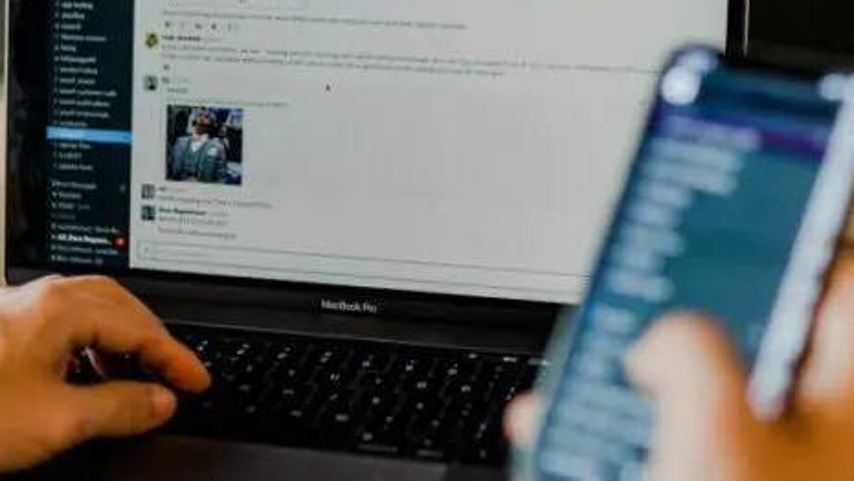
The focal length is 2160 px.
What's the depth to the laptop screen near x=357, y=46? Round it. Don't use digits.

eighty-nine centimetres

